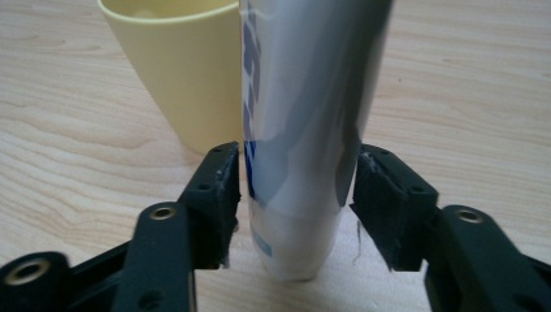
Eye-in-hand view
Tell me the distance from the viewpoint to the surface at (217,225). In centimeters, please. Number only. 7.7
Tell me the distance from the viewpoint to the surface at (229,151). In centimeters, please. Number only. 10.1
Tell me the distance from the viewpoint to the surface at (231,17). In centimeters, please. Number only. 11.8
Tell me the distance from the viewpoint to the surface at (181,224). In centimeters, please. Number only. 6.5
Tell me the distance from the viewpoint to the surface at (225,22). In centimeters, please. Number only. 11.8
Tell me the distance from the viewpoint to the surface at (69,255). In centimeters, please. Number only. 16.0
